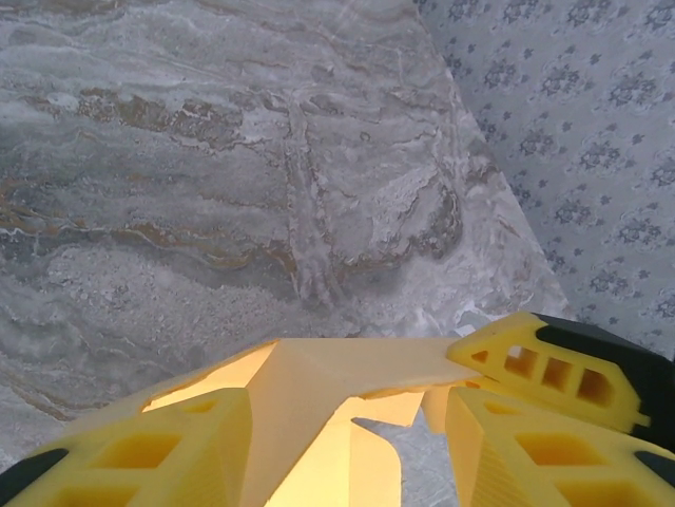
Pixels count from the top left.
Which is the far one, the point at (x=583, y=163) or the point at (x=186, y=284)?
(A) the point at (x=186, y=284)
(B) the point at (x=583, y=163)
(B)
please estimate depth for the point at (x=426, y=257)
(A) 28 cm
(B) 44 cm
(B)
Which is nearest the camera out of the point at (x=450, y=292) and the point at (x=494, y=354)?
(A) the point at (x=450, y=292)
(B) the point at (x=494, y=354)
(B)
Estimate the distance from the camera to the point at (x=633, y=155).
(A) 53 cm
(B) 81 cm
(A)
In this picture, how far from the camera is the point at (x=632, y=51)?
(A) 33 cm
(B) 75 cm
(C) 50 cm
(C)
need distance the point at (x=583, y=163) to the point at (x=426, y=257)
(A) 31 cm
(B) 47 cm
(A)
